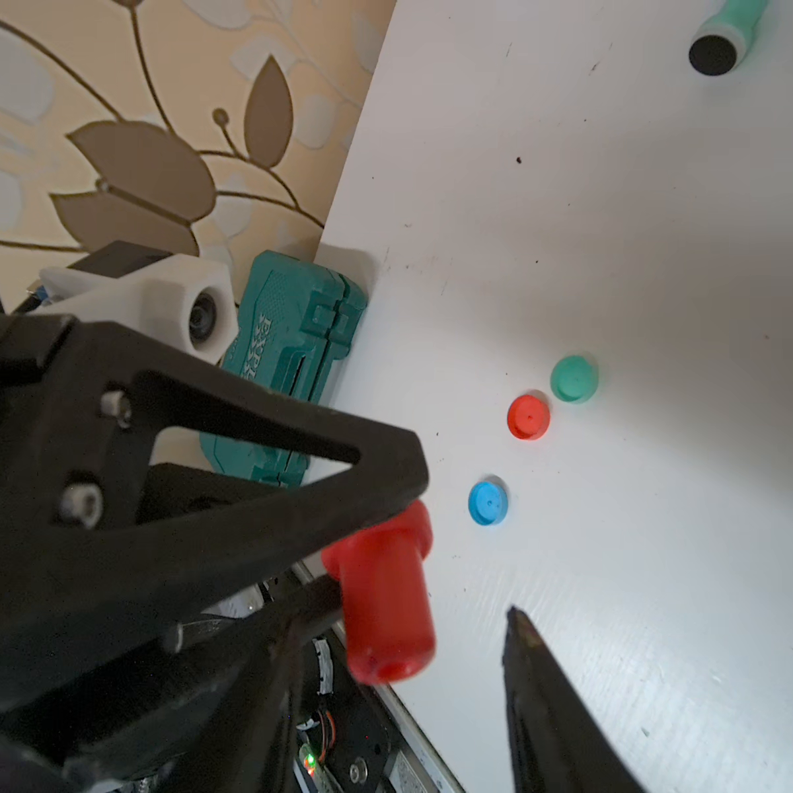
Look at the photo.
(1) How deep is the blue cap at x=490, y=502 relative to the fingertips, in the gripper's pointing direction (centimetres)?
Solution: 15.9 centimetres
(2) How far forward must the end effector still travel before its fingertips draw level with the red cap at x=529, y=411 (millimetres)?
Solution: 178 millimetres
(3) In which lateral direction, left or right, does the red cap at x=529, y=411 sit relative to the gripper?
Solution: right
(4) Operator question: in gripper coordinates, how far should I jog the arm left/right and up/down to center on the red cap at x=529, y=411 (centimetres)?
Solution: right 7.8 centimetres, then down 4.6 centimetres
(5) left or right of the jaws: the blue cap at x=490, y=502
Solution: right
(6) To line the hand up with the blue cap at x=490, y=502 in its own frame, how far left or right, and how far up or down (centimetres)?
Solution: right 5.4 centimetres, then down 9.7 centimetres
